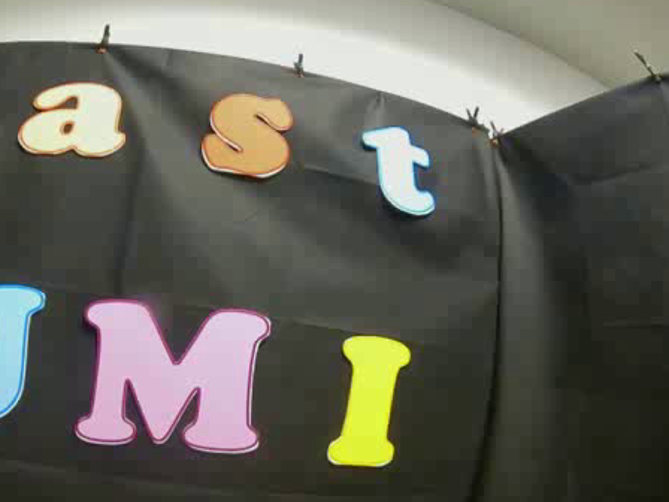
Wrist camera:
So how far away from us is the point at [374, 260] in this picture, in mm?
Looks like 1106 mm.
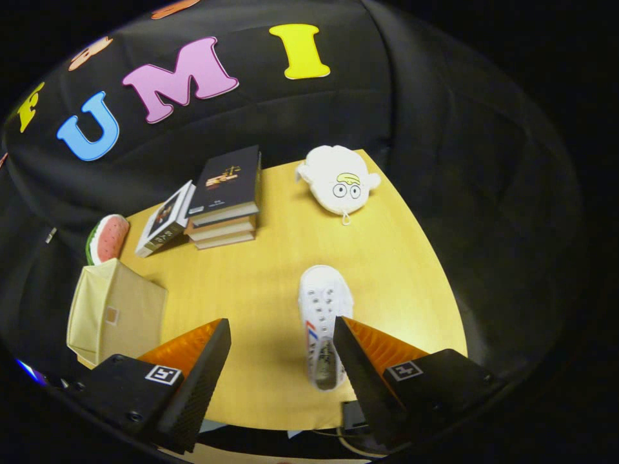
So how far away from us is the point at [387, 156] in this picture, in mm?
Looks like 899 mm.
